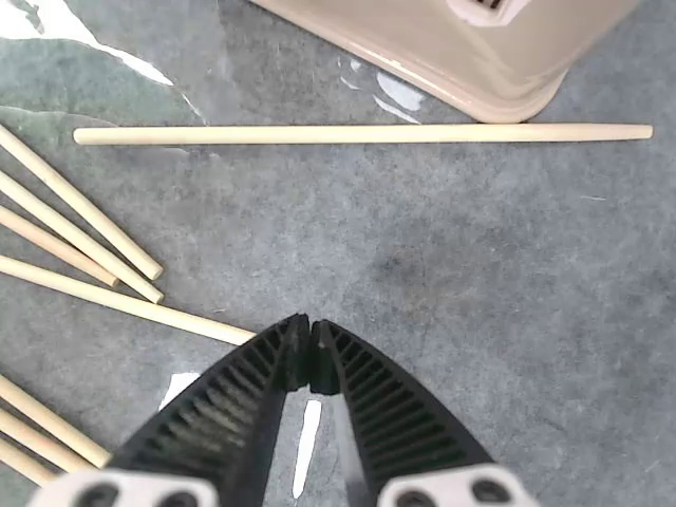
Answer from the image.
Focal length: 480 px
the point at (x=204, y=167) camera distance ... 17.1 cm.
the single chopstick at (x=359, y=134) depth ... 16.5 cm.
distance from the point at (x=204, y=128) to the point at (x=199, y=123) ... 0.3 cm.
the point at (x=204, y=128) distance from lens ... 17.0 cm.
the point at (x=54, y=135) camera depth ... 17.6 cm.
